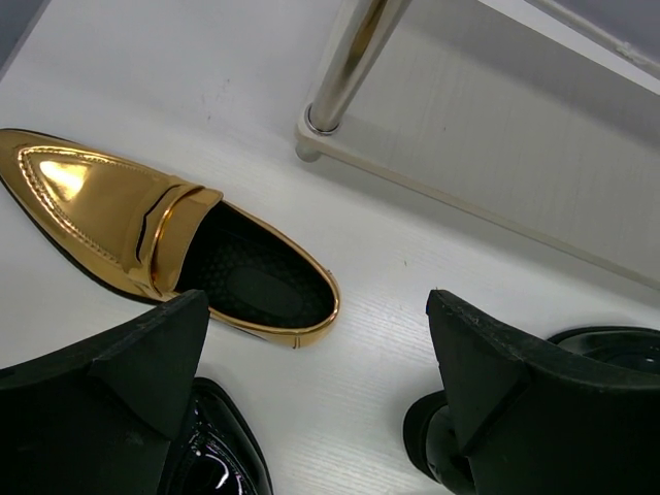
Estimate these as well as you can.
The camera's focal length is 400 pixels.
Compared with point x=252, y=405, is point x=133, y=372 farther from the camera? No
How far does point x=343, y=406 sit from point x=564, y=135? (Unit: centimeters) Answer in a sentence. distance from point x=564, y=135 to point x=343, y=406 is roughly 32.8cm
Point x=517, y=107 closer than point x=593, y=21? Yes
Based on this photo, what's the distance between point x=593, y=21 and point x=133, y=372? (Unit: centimeters) Answer in a sentence. The distance from point x=593, y=21 to point x=133, y=372 is 62.9cm.
Estimate how far from the lens point x=340, y=241 is. (Unit: centimeters) Answer in a sentence. From where the picture was taken, point x=340, y=241 is about 38.2cm away.
i need the depth for point x=343, y=406
(Unit: centimeters) Answer in a sentence. The distance from the camera to point x=343, y=406 is 36.1cm.
Range to point x=564, y=135? (Unit: centimeters) Answer in a sentence. From the viewpoint of this photo, point x=564, y=135 is 38.2cm away.
